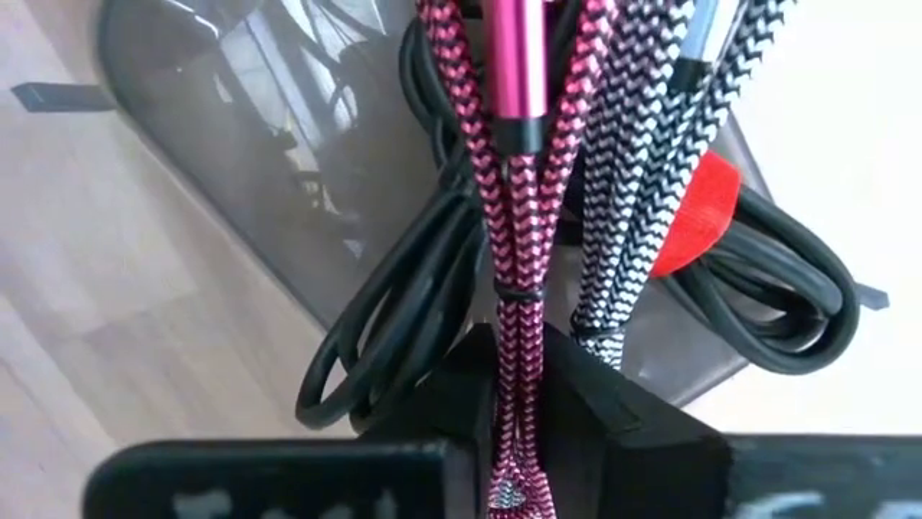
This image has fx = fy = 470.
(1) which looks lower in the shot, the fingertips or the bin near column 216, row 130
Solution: The fingertips are lower in the shot.
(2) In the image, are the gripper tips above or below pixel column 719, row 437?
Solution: In the image, the gripper tips are above pixel column 719, row 437.
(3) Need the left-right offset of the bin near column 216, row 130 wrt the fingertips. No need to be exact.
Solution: Around 0.07 metres to the left.
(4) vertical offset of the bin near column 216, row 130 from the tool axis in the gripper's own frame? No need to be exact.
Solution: Move 0.05 metres up.
